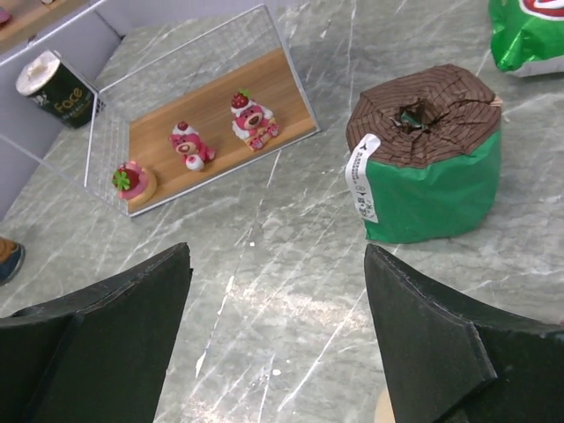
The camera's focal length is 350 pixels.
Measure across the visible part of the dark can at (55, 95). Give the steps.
Actual span ~ 8.6 cm
Endpoints: (45, 110), (73, 72)
Apparent span = sqrt((73 - 45)**2 + (110 - 72)**2) = 47 px
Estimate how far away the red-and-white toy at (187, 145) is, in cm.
43.4
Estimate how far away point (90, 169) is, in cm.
59.2
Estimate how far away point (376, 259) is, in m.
0.13
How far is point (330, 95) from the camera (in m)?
0.48
